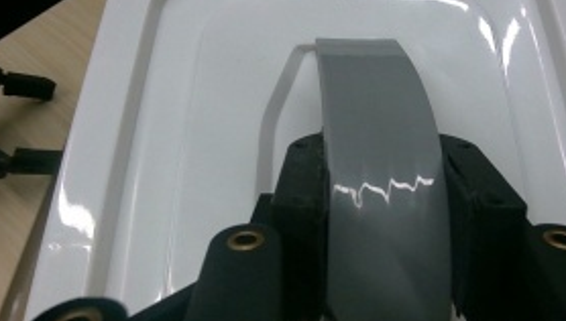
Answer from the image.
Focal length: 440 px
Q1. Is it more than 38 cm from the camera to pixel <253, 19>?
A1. no

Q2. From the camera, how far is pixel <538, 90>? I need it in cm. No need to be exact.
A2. 13 cm, roughly.

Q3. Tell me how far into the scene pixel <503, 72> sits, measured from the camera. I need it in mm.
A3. Depth: 133 mm.

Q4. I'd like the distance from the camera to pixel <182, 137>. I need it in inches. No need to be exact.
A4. It's 6 in away.

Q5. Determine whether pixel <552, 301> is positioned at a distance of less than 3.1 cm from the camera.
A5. no

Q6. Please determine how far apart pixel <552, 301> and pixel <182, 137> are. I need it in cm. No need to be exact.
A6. Best guess: 12 cm.

